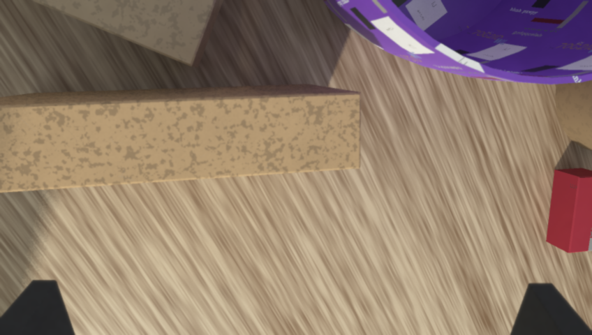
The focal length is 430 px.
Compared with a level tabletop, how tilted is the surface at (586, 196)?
0°.
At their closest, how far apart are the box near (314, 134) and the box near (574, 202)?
17.5 centimetres.
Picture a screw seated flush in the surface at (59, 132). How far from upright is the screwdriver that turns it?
0°.
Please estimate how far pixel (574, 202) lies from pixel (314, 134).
21.5 centimetres.
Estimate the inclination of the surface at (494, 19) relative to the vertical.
18°.
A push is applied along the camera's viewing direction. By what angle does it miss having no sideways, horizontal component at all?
16°.
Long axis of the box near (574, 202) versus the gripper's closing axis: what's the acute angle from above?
88°.
